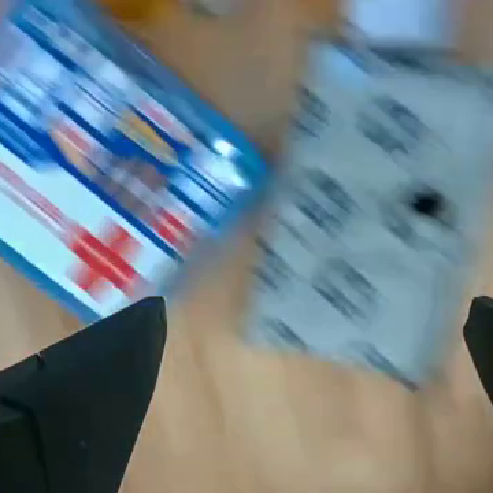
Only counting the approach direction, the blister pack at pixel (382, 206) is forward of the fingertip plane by 128mm.
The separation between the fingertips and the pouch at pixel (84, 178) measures 174mm.
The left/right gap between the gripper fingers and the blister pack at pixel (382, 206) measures 39mm to the right.
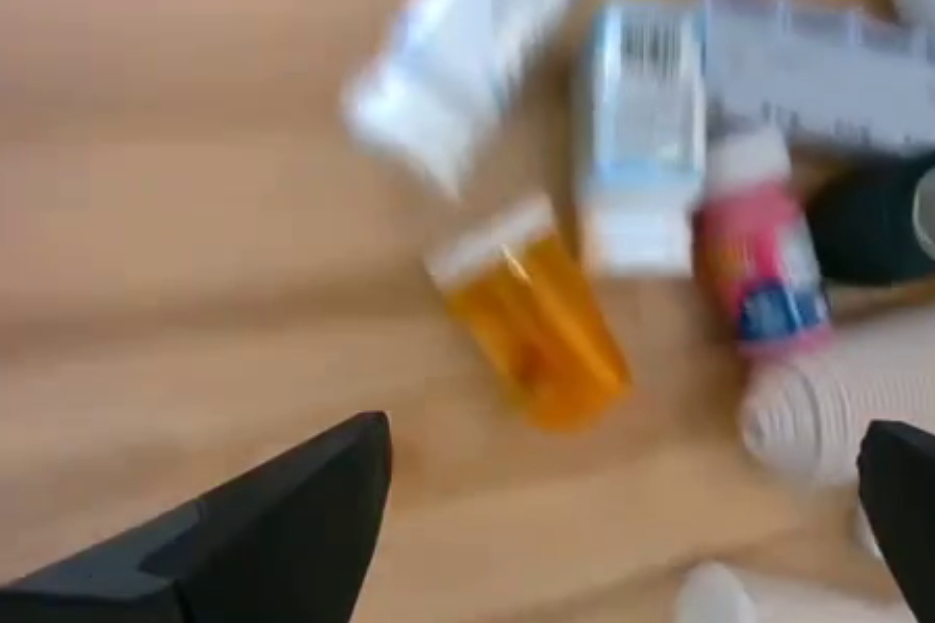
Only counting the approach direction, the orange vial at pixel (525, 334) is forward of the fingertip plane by 105mm.
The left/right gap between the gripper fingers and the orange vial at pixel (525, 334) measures 23mm to the left.
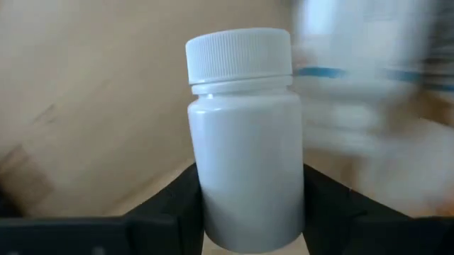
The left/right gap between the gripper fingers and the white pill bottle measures 5mm to the left.
